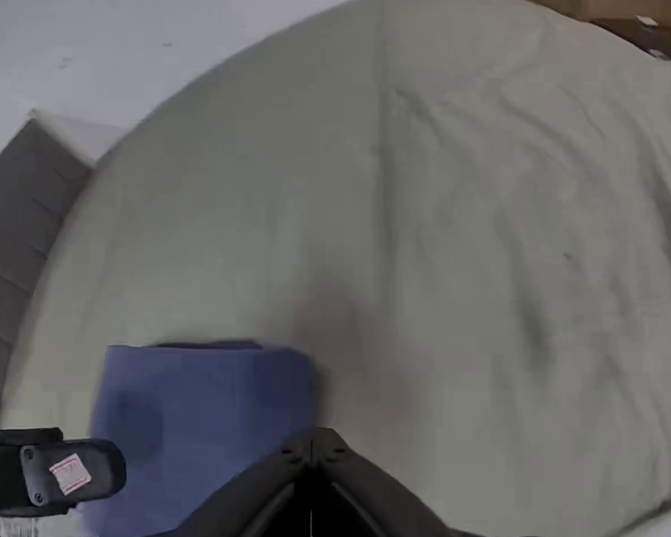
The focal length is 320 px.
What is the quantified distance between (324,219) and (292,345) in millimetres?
120

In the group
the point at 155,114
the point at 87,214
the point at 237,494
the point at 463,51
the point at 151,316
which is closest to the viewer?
the point at 237,494

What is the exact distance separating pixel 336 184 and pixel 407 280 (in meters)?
0.134

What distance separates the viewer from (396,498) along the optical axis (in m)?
0.062

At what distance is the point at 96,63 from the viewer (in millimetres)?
764

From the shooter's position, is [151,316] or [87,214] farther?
[87,214]

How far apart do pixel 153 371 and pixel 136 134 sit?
3.293 ft

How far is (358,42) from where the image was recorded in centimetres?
51.6

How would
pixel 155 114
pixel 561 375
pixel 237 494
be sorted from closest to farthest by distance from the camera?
pixel 237 494 → pixel 561 375 → pixel 155 114

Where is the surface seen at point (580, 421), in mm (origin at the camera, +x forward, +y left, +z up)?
(138, -145, -83)

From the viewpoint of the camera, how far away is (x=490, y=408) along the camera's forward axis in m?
0.165

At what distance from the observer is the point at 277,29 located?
33.21 inches

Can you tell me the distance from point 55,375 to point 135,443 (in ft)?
1.190

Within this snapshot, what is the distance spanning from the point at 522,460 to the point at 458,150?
0.835 feet

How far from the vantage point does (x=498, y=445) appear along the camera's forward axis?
0.152m

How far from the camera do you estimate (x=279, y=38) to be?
769 mm

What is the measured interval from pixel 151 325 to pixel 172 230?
5.78 inches

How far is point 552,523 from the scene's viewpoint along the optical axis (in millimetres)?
114

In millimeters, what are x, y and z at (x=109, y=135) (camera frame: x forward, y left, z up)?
(1002, 872, 556)

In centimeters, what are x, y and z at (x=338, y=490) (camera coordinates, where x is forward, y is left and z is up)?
(6.6, -0.2, -5.4)

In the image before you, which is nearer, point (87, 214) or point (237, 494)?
point (237, 494)

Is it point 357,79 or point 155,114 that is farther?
point 155,114

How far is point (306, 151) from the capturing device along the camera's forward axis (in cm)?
36.7
